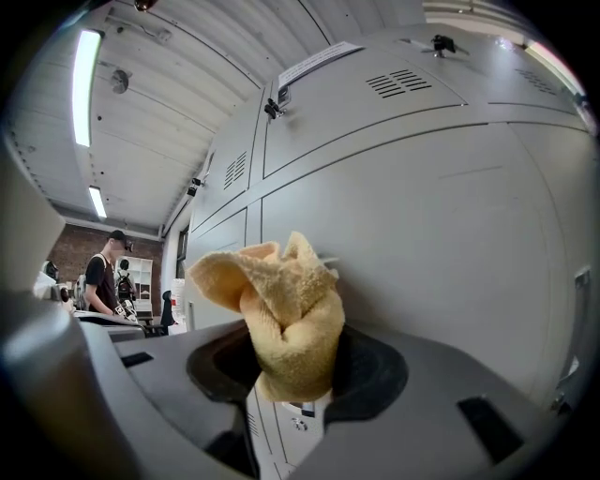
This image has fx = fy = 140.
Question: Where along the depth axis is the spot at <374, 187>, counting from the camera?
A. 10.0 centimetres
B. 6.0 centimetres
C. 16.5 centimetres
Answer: A

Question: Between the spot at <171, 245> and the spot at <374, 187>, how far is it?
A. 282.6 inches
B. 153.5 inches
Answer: B

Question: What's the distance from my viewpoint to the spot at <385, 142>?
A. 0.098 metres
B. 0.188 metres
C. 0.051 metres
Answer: A

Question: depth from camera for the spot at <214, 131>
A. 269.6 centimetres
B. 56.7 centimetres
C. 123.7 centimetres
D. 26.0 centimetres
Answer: C

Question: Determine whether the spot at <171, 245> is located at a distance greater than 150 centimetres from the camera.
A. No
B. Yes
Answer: B

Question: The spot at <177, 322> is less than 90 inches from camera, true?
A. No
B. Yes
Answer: B

